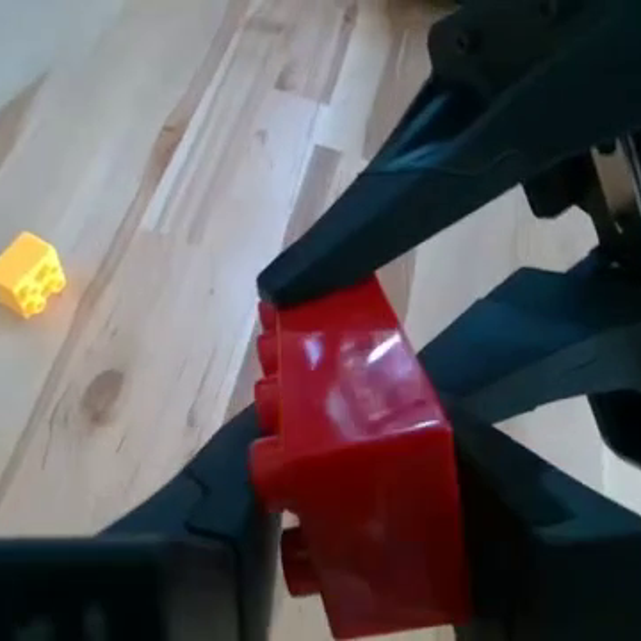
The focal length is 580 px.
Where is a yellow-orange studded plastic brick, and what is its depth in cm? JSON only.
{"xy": [24, 275], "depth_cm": 29.4}
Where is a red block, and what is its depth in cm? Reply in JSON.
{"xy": [351, 456], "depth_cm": 7.1}
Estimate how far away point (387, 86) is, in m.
0.454
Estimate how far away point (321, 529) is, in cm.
7.3
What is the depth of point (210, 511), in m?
0.064
